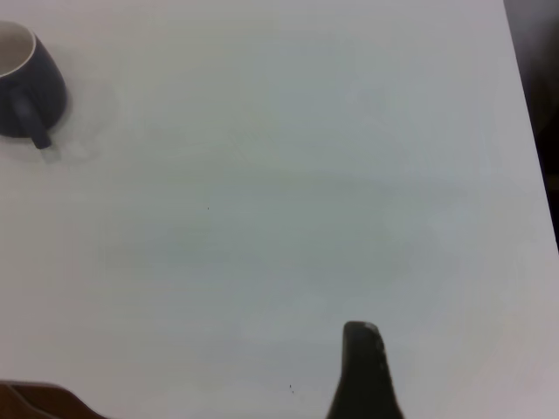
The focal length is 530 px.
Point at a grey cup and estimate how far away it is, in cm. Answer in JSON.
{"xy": [28, 83], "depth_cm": 51.3}
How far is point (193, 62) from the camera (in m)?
0.628
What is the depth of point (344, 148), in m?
0.573
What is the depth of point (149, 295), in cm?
49.1
